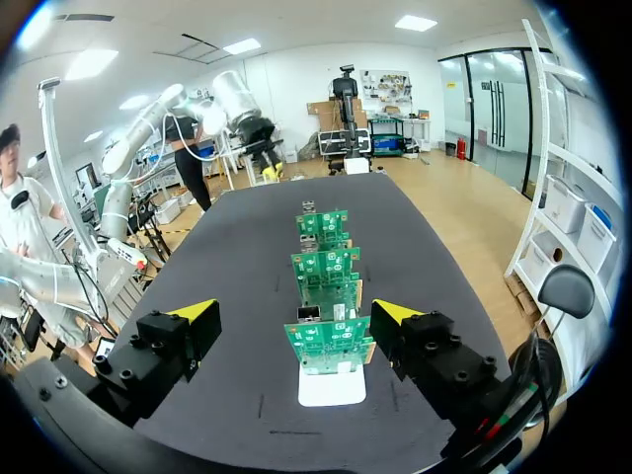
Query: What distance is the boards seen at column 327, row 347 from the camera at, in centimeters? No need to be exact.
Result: Close to 15 cm.
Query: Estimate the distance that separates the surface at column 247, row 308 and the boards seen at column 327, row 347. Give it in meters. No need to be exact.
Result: Estimated: 0.22 m.
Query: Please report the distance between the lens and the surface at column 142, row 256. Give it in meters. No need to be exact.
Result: Around 0.57 m.
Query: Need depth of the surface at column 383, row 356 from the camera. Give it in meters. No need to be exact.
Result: Somewhere near 0.22 m.
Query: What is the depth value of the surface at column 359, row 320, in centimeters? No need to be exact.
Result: Around 13 cm.
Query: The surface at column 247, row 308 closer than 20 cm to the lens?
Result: Nope.
